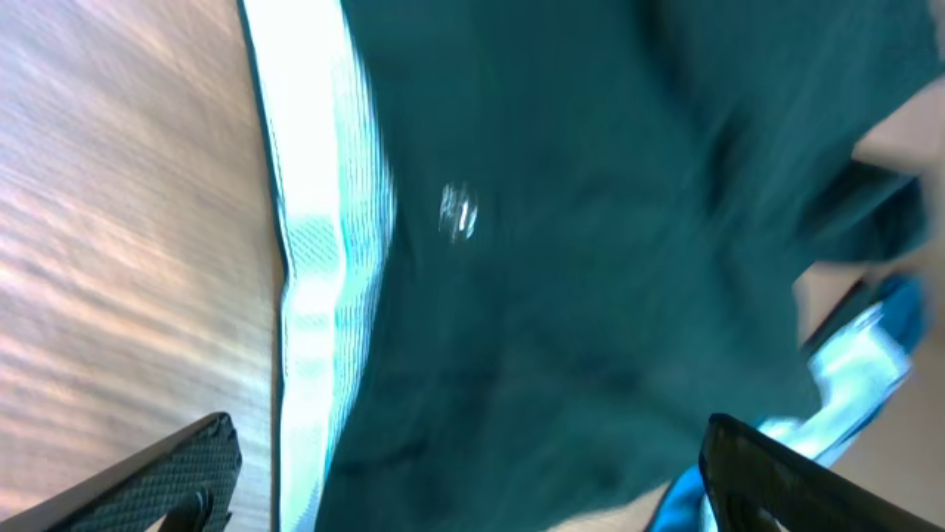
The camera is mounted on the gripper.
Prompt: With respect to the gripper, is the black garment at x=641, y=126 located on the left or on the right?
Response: right

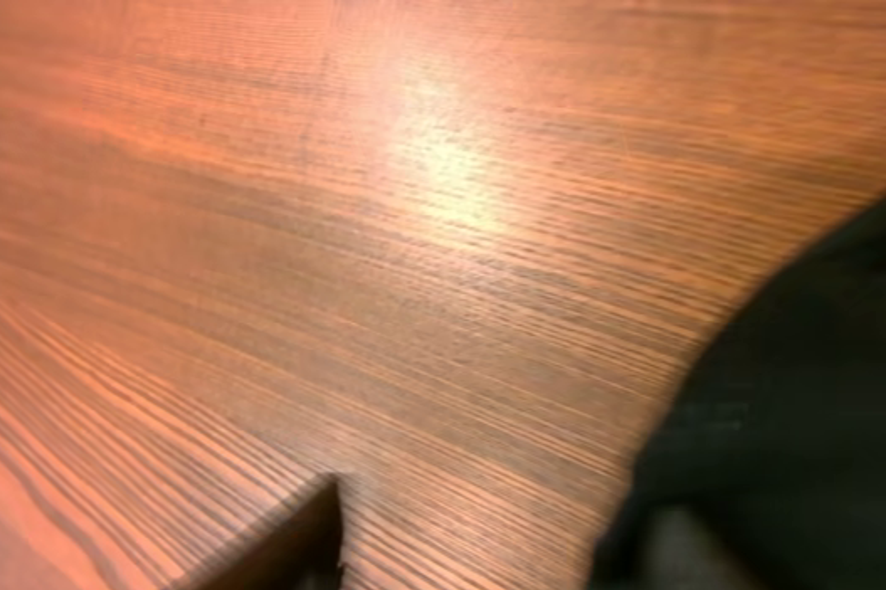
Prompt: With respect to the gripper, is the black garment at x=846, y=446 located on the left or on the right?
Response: right

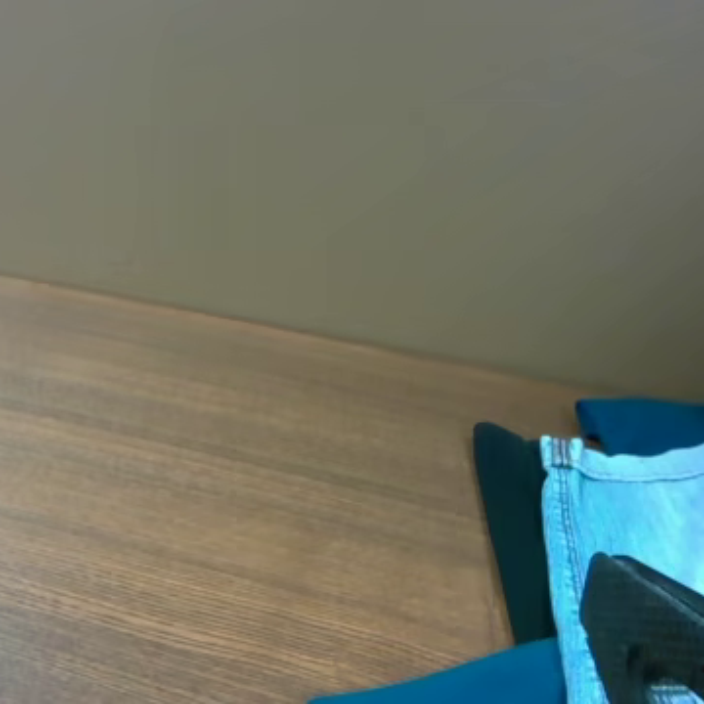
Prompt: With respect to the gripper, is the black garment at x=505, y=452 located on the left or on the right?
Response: right

